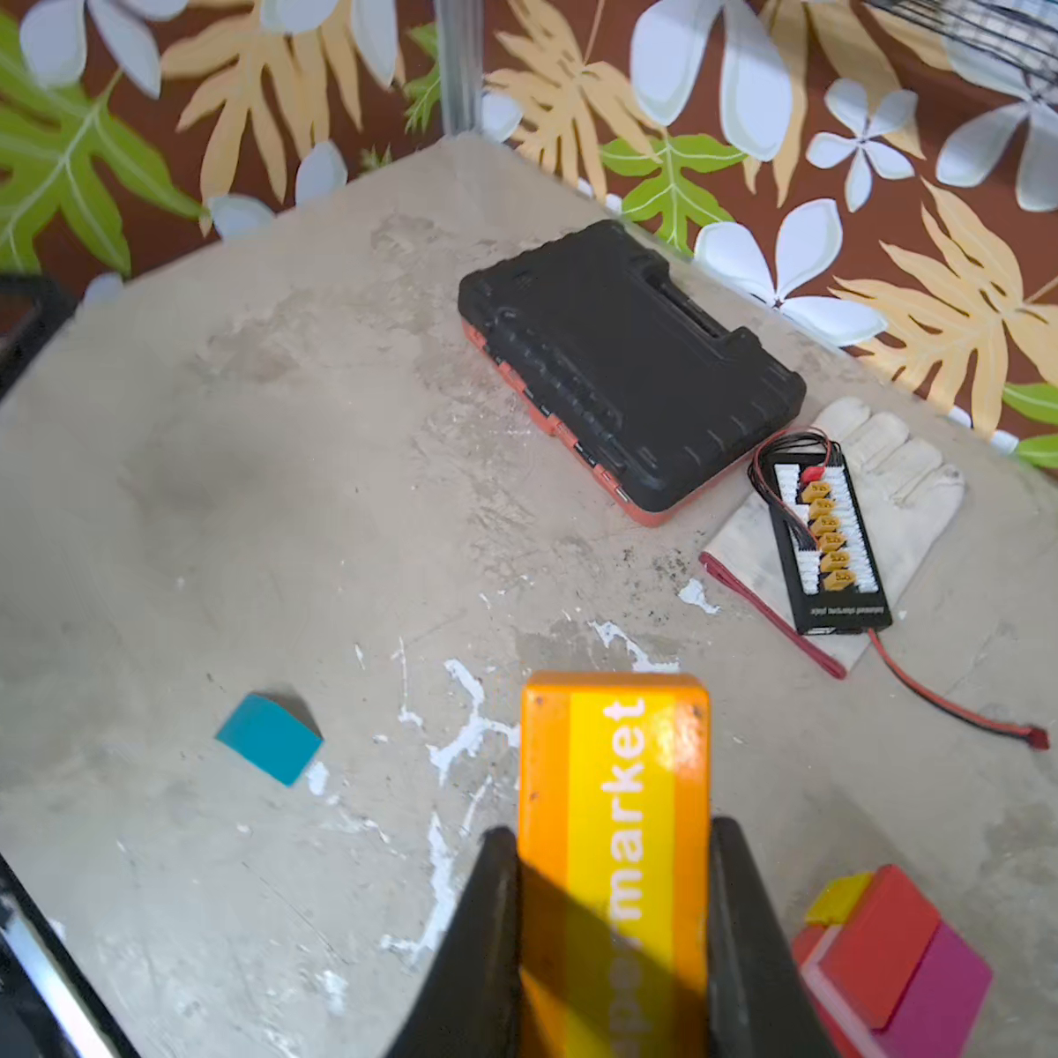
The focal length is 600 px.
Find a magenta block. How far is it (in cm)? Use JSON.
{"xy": [940, 1008], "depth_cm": 27.1}
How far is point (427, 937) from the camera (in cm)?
32.2
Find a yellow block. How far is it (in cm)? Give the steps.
Position in the image: (616, 733)
Edge pixels: (523, 865), (706, 867)
Apparent size = √((706 - 523)² + (867 - 865)²) = 183 px
Physical size ≈ 2.5 cm
Distance from the camera = focal length × physical size / apparent size = 600 × 2.5 / 183 = 8.2 cm
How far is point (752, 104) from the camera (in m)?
0.570
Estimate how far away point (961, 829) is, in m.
0.385
